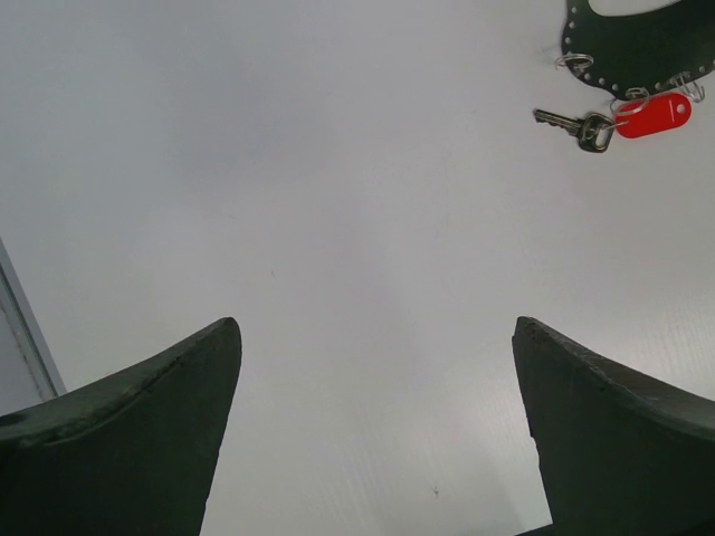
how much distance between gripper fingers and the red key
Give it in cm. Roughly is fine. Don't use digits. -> twenty-seven centimetres
